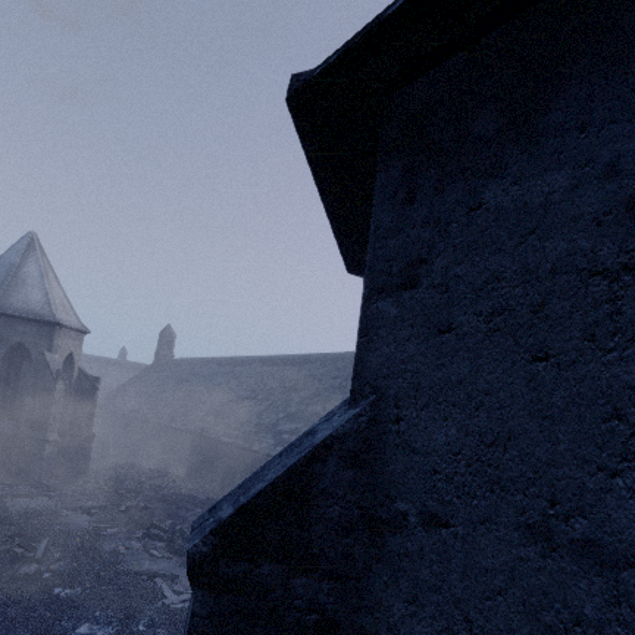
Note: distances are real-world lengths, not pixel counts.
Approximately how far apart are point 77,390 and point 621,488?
2504cm

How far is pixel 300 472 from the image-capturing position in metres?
2.85

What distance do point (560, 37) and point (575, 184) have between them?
85cm

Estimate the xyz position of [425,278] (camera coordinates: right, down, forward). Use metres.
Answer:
(0.65, -0.22, 3.06)

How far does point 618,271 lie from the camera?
7.38 ft

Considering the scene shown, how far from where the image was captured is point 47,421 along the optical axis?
63.6ft

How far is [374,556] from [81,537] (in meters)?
13.7

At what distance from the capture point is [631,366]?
211 centimetres

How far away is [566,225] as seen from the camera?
248 cm

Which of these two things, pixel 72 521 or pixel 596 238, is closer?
pixel 596 238

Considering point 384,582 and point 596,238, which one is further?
point 384,582

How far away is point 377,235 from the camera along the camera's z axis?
349 centimetres

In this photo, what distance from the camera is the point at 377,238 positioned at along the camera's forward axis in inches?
137

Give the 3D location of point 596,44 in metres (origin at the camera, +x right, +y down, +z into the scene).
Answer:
(1.32, -1.29, 2.62)

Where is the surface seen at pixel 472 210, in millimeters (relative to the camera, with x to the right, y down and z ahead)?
(871, -590, 2920)

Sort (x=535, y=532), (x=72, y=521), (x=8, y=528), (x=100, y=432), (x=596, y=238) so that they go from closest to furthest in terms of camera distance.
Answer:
(x=535, y=532) → (x=596, y=238) → (x=8, y=528) → (x=72, y=521) → (x=100, y=432)

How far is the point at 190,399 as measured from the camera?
34985 mm

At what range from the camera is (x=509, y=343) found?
8.31ft

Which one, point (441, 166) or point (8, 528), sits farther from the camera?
point (8, 528)

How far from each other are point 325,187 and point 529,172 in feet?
7.95

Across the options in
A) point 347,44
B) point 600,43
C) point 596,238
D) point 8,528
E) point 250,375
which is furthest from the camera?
point 250,375

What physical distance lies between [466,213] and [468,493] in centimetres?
158

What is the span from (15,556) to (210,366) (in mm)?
30305
